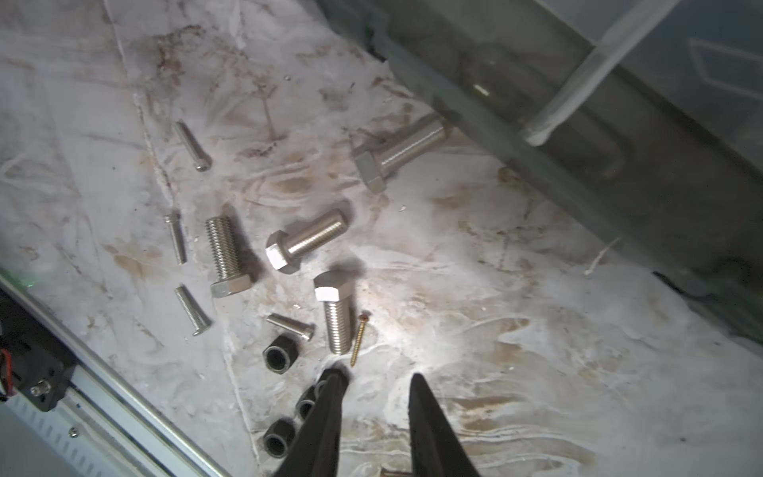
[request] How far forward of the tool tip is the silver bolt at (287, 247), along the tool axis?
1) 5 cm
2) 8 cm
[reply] 2) 8 cm
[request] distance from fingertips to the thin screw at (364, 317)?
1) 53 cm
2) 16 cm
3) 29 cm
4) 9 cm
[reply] 4) 9 cm
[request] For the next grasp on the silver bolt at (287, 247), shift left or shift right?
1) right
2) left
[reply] 2) left
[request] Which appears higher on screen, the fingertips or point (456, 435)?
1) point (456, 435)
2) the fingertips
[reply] 2) the fingertips
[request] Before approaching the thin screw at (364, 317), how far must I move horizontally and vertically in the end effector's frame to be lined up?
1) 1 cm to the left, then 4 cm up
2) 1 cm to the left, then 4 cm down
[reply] 2) 1 cm to the left, then 4 cm down
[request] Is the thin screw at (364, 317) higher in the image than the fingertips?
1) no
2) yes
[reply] 2) yes
